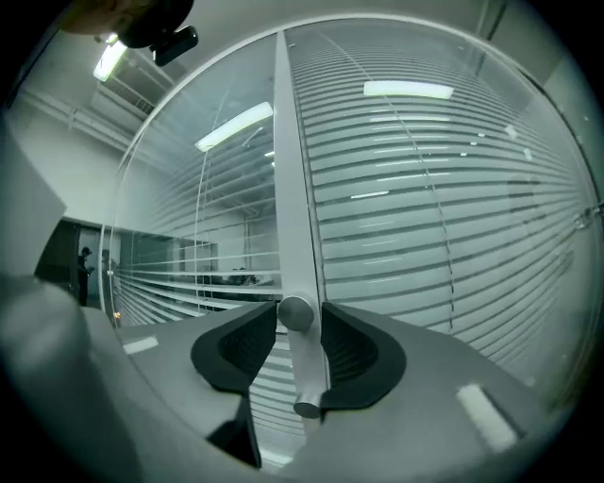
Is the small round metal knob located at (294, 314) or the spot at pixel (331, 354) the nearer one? It's the spot at pixel (331, 354).
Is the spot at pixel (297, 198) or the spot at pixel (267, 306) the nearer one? It's the spot at pixel (267, 306).
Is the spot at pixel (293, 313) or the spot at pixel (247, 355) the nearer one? It's the spot at pixel (247, 355).
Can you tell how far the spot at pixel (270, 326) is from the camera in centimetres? Approximately 8.7 cm.
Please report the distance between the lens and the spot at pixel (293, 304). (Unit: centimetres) Approximately 10.5 cm.
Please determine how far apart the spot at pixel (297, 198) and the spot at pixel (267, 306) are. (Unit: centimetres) About 9.0 cm apart.
